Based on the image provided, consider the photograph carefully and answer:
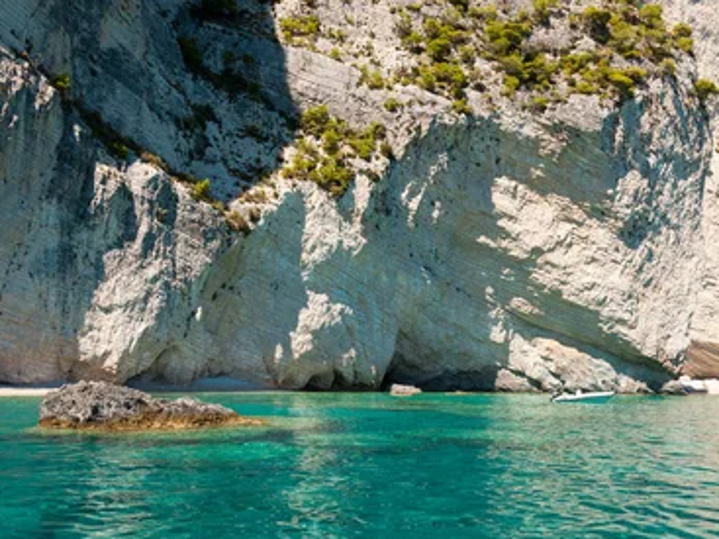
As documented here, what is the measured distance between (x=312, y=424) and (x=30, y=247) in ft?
55.6

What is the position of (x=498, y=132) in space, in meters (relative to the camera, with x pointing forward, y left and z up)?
(50.87, -8.00, 7.86)

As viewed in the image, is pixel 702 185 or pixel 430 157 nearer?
pixel 430 157

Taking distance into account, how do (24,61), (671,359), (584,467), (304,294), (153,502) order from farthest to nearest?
(671,359)
(304,294)
(24,61)
(584,467)
(153,502)

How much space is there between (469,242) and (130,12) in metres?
21.8

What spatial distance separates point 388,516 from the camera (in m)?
12.3

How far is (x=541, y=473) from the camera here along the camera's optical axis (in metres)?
16.6

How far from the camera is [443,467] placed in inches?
675

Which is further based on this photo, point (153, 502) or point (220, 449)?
point (220, 449)

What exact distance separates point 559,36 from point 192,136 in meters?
24.7

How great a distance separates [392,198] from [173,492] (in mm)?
35199

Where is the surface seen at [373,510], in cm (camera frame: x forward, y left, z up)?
(1272, -20, -350)

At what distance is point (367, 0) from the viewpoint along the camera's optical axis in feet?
179

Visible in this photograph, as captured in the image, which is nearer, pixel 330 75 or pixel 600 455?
pixel 600 455

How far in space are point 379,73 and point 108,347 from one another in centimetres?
2270

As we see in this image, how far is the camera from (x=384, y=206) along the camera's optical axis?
156ft

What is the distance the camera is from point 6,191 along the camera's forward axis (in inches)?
1419

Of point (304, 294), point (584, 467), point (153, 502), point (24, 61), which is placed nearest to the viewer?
point (153, 502)

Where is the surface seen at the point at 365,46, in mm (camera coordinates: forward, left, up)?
(52693, -378, 13094)

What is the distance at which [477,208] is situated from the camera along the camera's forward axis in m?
50.9

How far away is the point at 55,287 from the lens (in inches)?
1457

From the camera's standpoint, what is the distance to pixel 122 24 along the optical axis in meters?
44.3

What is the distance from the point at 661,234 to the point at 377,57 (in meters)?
20.5
